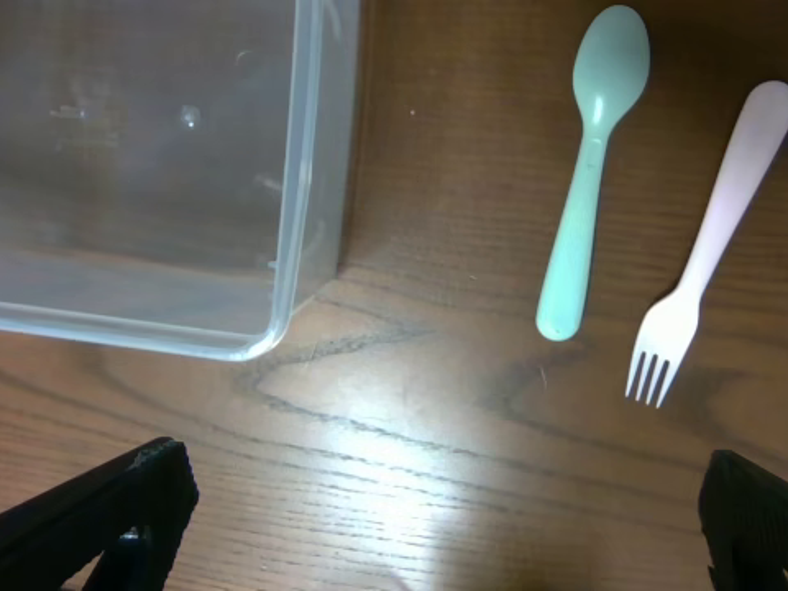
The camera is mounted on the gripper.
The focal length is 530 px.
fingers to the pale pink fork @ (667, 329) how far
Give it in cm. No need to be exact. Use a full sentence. From the fingertips, the distance to the pale pink fork @ (667, 329) comes to 20 cm.
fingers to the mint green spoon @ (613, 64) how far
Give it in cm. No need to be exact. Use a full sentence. From the fingertips, the distance to the mint green spoon @ (613, 64) comes to 22 cm.
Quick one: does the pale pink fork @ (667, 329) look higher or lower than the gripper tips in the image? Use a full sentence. The pale pink fork @ (667, 329) is higher in the image.
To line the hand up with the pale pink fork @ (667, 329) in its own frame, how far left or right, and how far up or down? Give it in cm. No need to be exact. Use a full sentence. The in-plane displacement from the gripper axis to the pale pink fork @ (667, 329) amounts to 11 cm to the right and 5 cm down.
